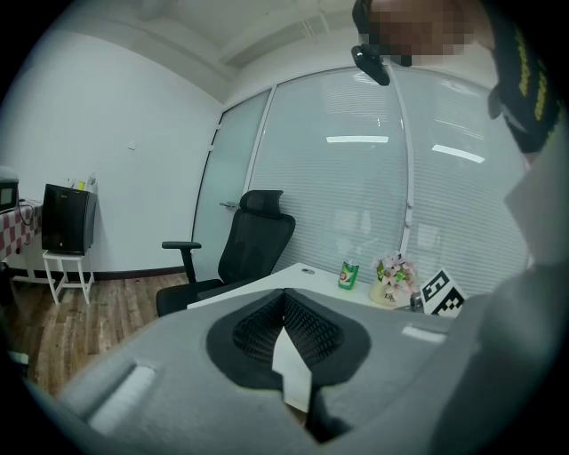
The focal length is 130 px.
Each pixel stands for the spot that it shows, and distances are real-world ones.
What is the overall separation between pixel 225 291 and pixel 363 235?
68.3cm

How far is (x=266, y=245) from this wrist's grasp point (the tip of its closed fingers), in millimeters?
650

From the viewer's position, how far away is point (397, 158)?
0.563m

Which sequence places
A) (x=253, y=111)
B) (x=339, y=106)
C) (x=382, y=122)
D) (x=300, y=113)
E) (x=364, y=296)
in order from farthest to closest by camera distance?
(x=253, y=111) > (x=300, y=113) > (x=339, y=106) > (x=382, y=122) > (x=364, y=296)

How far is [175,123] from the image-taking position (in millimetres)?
1080

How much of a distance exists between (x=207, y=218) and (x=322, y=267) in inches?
51.48

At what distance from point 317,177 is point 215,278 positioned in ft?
4.475

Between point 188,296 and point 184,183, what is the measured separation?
138.0cm

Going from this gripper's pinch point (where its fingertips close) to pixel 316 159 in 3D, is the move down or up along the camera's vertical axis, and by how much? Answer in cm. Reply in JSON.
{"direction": "up", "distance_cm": 48.0}

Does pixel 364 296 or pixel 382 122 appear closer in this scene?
pixel 364 296

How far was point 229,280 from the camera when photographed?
2.734 feet

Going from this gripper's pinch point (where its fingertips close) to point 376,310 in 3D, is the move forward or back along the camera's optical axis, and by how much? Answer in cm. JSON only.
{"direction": "back", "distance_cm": 4.6}

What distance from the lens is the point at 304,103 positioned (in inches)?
34.04

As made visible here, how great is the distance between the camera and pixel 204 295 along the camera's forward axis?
321 millimetres

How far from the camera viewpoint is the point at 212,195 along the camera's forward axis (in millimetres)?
1380

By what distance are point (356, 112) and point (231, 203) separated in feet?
3.904

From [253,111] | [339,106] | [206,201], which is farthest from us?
[206,201]

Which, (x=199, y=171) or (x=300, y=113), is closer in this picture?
(x=300, y=113)

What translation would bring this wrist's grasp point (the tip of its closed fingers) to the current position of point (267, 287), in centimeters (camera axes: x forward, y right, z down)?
(30.0, -6.1, 14.8)

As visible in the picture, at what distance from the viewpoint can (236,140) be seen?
1.244 m

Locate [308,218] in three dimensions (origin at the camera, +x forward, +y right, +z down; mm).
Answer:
(813, 150, -44)

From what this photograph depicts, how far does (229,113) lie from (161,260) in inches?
83.66

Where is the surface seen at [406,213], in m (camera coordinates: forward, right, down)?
(0.522, 0.604, -0.057)

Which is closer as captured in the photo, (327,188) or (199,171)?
(327,188)

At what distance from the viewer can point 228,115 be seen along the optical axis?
4.717ft

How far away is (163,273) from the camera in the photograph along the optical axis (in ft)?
4.362

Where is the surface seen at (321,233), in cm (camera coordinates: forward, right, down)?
(76.6, 22.1, 4.6)
